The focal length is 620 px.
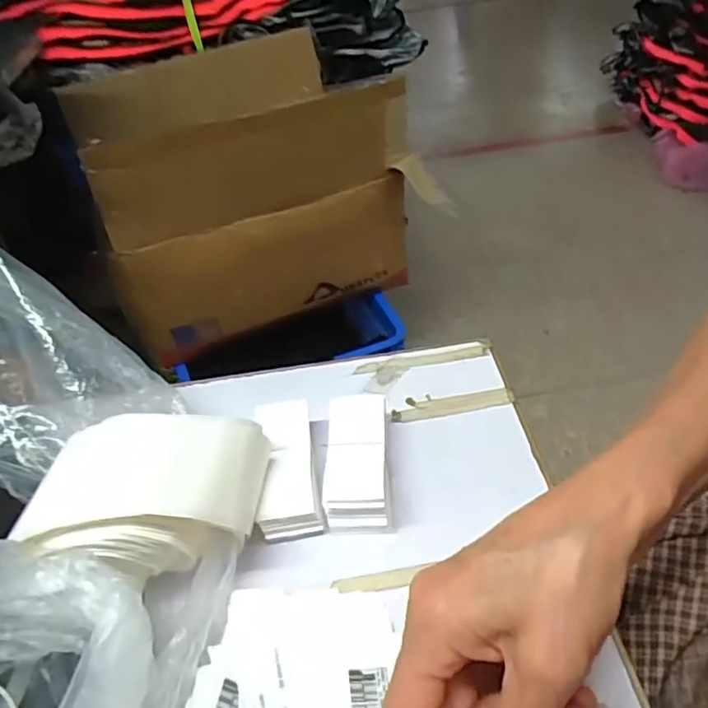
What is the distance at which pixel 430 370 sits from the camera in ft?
1.35

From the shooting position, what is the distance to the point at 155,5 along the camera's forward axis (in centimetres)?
125.5

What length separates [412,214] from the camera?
1.63 metres

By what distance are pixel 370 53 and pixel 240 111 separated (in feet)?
1.04

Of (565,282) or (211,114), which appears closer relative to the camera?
(211,114)

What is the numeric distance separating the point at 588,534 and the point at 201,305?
903 mm

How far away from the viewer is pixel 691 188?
1902 millimetres

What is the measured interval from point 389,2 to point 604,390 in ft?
3.08

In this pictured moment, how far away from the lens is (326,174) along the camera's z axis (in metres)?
1.03

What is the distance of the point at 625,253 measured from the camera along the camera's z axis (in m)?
1.74

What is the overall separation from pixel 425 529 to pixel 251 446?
102mm

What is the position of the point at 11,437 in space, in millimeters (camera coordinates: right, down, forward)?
(-187, 46, 339)

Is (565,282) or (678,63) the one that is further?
(678,63)

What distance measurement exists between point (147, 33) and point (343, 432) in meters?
1.26

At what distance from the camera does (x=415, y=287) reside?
1.57 m

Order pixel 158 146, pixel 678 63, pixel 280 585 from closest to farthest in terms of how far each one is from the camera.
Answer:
pixel 280 585 < pixel 158 146 < pixel 678 63

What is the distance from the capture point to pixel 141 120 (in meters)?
1.24

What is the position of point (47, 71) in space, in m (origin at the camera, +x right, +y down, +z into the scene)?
(-0.642, -0.592, 1.302)

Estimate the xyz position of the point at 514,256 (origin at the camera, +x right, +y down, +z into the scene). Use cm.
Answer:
(43.6, -26.6, 169.4)

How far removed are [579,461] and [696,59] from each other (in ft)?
5.07

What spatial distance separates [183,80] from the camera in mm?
1184

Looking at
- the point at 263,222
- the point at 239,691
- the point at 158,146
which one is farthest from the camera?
the point at 263,222

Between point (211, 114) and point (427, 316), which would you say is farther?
point (427, 316)
